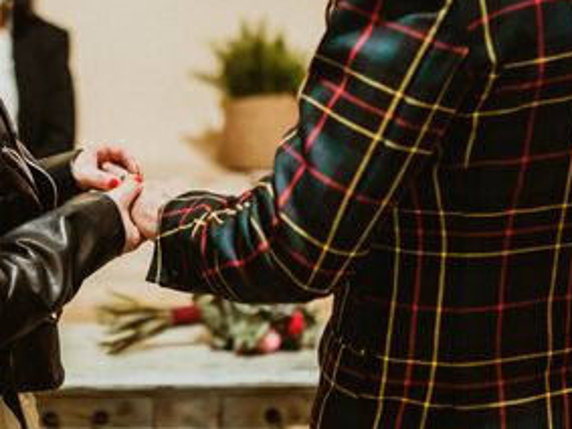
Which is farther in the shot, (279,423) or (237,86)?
(237,86)

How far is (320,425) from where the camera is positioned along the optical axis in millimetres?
1552

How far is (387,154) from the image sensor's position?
1351mm

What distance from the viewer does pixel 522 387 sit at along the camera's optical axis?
149cm

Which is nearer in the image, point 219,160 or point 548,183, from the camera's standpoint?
point 548,183

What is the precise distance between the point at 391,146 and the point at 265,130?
11.1ft

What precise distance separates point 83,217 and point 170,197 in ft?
0.44

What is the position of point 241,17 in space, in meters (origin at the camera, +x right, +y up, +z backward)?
(-0.16, 0.73, -5.02)

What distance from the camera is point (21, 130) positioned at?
12.9ft

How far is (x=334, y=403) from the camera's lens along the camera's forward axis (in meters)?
1.53

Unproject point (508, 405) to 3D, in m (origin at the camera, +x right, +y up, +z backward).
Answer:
(0.24, -0.20, -1.48)

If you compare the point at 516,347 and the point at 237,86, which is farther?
the point at 237,86

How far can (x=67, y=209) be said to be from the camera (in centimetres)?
166

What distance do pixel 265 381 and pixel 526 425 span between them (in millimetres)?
1802

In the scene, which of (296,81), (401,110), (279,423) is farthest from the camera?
(296,81)

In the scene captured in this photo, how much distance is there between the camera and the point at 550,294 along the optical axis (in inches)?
58.5

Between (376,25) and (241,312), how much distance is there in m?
2.21

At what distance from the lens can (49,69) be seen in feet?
13.1

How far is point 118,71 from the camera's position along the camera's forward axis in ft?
16.6

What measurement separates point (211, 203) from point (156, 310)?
6.88ft

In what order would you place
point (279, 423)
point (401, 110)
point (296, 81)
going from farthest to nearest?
point (296, 81) → point (279, 423) → point (401, 110)

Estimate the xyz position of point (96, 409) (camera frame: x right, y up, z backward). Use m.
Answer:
(-0.45, -0.47, -3.22)

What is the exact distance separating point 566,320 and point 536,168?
0.19 meters
